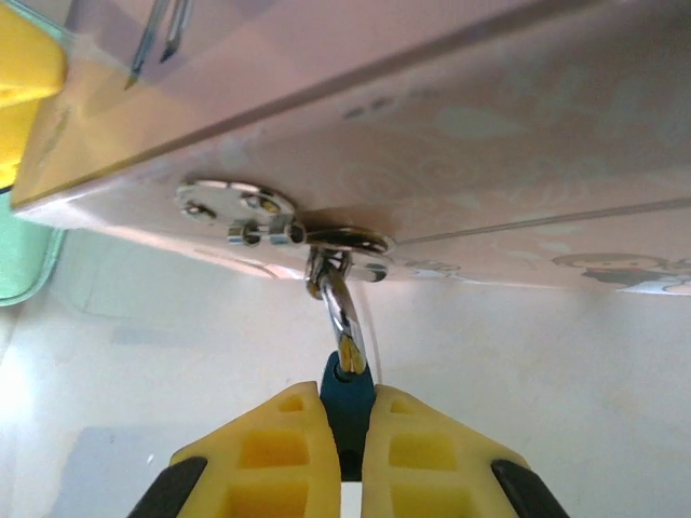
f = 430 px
The depth of the hasp seen at (339, 240) is 75 millimetres.
From the lens, the padlock seen at (348, 409) is about 79 millimetres away.
Point (123, 126) appears at a camera distance of 69 millimetres.
In the comparison between point (78, 502) and point (574, 314), the closer to the camera is point (574, 314).
The z-distance from the camera to point (538, 371) is 96 millimetres.
The front-to-back separation from point (105, 29) back to point (164, 302) is 137 millimetres.
